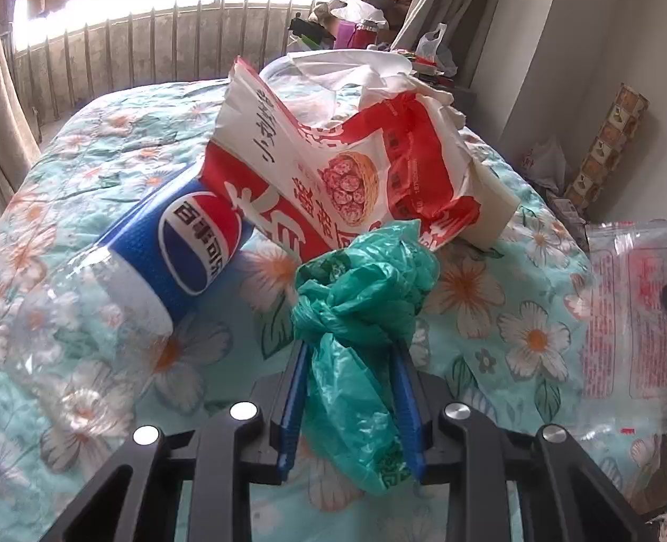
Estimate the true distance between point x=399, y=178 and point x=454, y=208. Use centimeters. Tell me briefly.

Around 5.7 centimetres.

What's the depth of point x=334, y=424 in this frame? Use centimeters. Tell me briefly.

Around 9.6 centimetres.

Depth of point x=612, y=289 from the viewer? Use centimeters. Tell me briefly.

Roughly 14.2 centimetres from the viewpoint.

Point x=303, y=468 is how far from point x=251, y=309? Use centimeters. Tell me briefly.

That's roughly 8.7 centimetres.

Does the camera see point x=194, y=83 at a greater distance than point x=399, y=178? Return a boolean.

true

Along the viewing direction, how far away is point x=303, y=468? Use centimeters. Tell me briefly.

Roughly 12.3 centimetres from the viewpoint.

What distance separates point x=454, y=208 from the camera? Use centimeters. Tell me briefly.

The depth is 17.2 centimetres.

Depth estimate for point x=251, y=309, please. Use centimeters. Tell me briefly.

The depth is 17.2 centimetres.

